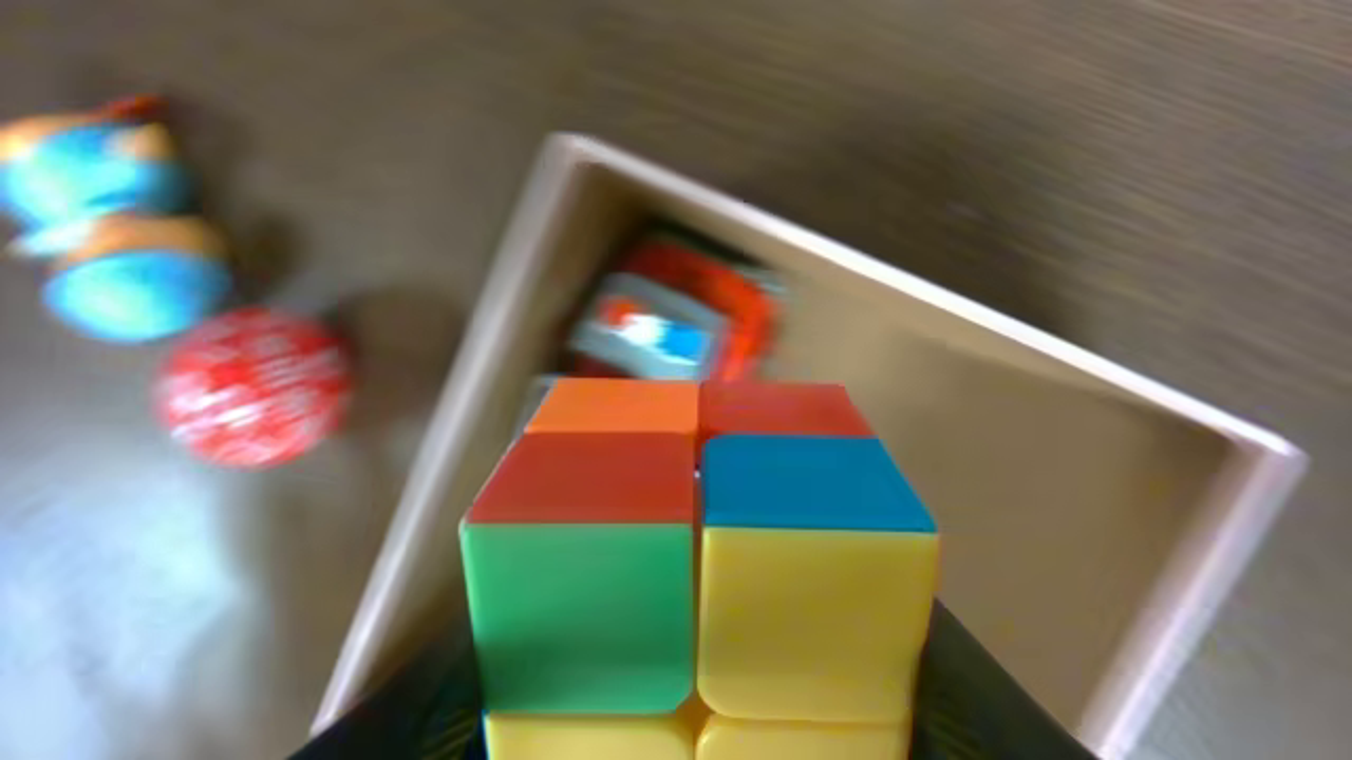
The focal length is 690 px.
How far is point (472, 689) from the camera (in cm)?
6.9
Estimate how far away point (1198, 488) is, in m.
0.244
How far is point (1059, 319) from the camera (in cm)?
25.1
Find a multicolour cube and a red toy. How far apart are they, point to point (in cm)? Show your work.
Multicolour cube: pixel (702, 539), depth ≈ 7.5 cm
Red toy: pixel (256, 383), depth ≈ 25.7 cm
Offset across the image ≈ 16.0 cm
Depth offset = 25.7 − 7.5 = 18.2 cm
Straight-line distance = √(offset across the image² + depth offset²) = √(16.0² + 18.2²) = 24.2 cm
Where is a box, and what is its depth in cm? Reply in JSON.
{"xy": [1101, 486], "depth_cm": 25.0}
